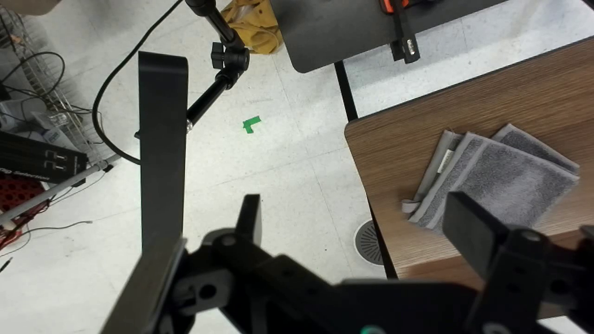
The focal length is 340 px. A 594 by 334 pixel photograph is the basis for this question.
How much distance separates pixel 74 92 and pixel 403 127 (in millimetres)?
1474

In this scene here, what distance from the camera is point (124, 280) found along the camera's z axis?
6.051 feet

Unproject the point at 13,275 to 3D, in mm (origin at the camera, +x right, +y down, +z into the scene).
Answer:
(-1655, 625, 1982)

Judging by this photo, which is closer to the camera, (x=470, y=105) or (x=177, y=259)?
(x=177, y=259)

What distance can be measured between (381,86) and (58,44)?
1308 mm

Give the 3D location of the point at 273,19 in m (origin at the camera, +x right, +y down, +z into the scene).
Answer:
(-0.085, -0.511, 1.166)

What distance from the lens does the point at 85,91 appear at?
56.96 inches

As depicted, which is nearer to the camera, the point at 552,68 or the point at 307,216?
the point at 552,68

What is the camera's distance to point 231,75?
472 millimetres

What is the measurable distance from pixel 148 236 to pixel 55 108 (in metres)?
1.549

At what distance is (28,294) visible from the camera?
2.026m

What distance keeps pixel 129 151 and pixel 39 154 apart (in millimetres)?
328

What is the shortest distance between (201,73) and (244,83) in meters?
0.177

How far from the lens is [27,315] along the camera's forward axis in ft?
6.910

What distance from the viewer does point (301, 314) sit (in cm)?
7.8

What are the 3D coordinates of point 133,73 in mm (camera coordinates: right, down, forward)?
(-671, -384, 1385)

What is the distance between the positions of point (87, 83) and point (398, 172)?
1411mm

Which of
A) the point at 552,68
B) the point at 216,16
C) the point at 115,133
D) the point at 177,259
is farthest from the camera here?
the point at 115,133

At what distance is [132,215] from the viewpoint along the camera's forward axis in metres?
1.667

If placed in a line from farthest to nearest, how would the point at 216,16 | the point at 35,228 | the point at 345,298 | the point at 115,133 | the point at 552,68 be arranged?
the point at 35,228 → the point at 115,133 → the point at 552,68 → the point at 216,16 → the point at 345,298

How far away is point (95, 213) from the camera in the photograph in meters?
1.702

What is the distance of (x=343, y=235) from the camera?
1.520 meters

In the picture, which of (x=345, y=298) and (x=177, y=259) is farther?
(x=177, y=259)
